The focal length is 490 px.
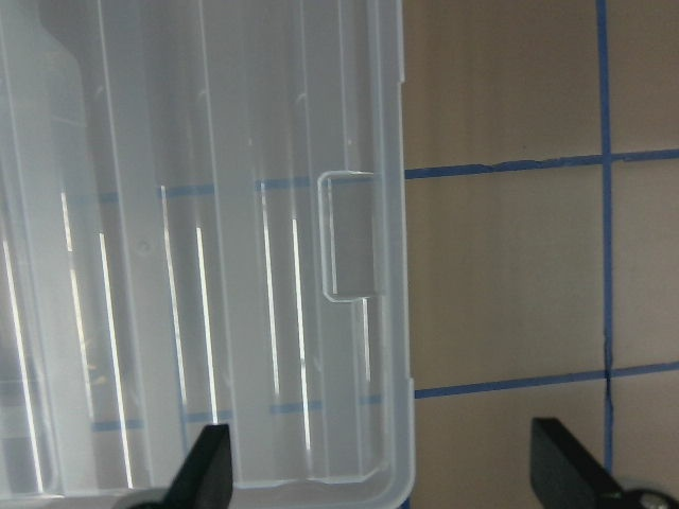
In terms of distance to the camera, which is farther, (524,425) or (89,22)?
(524,425)

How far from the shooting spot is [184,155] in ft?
1.596

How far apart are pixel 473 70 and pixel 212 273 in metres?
0.333

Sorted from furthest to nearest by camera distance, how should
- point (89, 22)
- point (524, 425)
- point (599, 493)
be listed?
point (524, 425)
point (89, 22)
point (599, 493)

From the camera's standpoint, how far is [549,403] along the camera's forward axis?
0.550 metres

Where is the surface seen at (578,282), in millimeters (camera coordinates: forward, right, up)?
(533, 256, -30)

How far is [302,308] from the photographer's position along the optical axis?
20.34 inches

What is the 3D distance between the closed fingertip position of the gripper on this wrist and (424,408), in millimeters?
406

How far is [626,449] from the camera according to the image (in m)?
0.565

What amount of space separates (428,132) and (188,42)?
0.248 meters

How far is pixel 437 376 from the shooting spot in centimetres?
53.8

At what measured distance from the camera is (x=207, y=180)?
0.491 m

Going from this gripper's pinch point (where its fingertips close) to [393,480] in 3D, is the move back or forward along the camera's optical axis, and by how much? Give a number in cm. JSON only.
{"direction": "forward", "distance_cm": 20.8}

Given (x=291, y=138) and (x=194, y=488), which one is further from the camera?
(x=291, y=138)

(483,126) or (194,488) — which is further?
(483,126)

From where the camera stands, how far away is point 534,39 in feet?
1.618

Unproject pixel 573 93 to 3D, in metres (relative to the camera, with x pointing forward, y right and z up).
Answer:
(0.503, 0.237, 0.164)

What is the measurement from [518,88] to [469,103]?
0.171 ft

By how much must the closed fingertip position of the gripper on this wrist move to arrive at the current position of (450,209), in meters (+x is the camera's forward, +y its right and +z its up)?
(0.352, 0.101, 0.105)

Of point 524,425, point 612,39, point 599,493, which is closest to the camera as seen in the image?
point 599,493

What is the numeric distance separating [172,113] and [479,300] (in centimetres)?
36.6

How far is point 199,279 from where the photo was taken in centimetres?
50.5

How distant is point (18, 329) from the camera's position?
0.498 metres

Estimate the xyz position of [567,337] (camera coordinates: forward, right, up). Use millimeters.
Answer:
(541, 247, -91)

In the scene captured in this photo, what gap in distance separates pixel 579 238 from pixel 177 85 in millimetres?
440

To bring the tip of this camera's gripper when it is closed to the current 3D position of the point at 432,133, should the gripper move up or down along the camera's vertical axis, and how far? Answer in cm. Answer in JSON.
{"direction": "up", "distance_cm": 18.1}

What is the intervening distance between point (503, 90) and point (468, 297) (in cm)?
21.5
